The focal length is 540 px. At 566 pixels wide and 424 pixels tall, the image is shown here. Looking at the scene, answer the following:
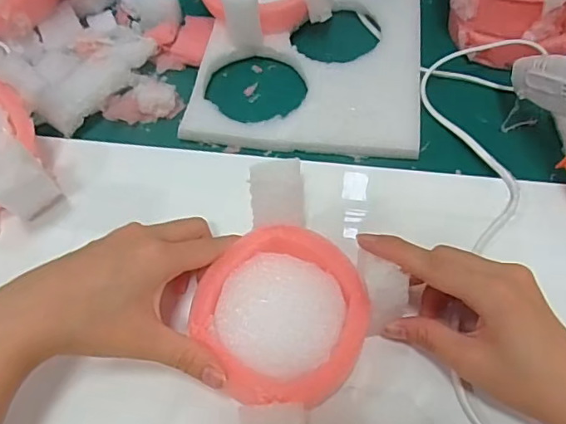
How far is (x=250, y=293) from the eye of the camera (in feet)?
1.018

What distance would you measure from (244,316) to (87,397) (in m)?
0.098

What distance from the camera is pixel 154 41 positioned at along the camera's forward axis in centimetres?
44.3

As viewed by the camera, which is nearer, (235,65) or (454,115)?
(454,115)

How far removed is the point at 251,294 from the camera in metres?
0.310

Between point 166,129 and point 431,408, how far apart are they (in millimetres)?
280

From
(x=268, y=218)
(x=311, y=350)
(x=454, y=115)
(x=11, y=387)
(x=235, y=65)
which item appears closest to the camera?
(x=11, y=387)

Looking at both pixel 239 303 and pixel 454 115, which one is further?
pixel 454 115

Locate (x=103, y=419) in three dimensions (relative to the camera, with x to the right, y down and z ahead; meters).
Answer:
(-0.097, 0.112, 0.305)

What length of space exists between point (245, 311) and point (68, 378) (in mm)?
107

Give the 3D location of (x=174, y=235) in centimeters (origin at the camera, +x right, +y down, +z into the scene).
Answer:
(-6.1, 1.3, 31.1)

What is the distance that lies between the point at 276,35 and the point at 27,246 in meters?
0.248

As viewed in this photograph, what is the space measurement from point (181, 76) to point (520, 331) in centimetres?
33.0

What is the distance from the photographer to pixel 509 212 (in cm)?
35.1

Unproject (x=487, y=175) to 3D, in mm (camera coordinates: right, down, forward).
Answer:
(147, -26, 377)

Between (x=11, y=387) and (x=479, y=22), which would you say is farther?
(x=479, y=22)

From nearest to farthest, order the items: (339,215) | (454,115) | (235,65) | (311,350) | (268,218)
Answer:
(311,350)
(268,218)
(339,215)
(454,115)
(235,65)

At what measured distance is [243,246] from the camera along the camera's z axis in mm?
321

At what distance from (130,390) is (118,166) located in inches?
5.97

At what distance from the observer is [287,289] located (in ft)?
1.026

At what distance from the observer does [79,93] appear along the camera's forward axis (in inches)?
15.63

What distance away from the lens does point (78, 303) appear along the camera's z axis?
0.263 meters

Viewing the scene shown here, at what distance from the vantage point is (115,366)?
1.054 ft
